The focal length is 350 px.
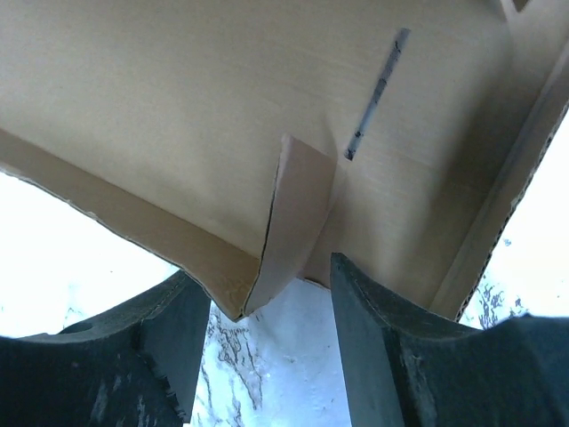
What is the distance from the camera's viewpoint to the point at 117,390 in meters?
0.06

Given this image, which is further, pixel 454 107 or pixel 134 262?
pixel 134 262

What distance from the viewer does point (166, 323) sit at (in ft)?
0.28

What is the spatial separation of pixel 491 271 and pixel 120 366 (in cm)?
15.9

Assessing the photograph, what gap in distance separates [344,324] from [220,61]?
0.466 feet

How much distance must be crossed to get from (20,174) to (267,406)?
173mm

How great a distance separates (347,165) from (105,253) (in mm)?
134

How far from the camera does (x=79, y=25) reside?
0.620ft

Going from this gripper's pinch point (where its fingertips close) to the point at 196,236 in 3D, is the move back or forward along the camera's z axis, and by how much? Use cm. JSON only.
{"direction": "forward", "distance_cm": 2.3}

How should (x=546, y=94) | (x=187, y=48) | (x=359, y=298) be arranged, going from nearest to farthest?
(x=359, y=298)
(x=546, y=94)
(x=187, y=48)

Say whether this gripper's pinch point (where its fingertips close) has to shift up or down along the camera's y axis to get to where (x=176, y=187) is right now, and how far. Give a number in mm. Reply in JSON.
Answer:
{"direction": "up", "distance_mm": 34}

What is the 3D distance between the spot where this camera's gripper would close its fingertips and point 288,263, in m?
0.01

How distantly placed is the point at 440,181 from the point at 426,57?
0.06 m

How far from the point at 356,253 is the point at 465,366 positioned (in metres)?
0.12

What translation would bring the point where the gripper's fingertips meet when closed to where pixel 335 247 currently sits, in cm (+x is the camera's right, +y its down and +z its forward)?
(2.9, -0.4, 1.8)

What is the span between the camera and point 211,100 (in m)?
0.18

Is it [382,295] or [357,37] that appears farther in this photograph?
[357,37]

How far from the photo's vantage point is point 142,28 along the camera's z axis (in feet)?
0.60

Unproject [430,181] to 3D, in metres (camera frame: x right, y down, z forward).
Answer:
(0.066, -0.016, 0.160)

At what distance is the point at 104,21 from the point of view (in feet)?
0.61

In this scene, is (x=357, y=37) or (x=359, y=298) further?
(x=357, y=37)

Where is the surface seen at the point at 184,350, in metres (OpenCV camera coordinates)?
(-0.029, 0.038, 0.098)

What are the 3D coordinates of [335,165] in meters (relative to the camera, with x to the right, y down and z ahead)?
(0.023, -0.024, 0.167)

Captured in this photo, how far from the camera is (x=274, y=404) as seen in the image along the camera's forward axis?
169 mm

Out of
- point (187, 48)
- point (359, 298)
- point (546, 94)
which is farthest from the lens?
point (187, 48)

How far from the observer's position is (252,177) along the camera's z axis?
0.568 feet

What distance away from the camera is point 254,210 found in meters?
0.17
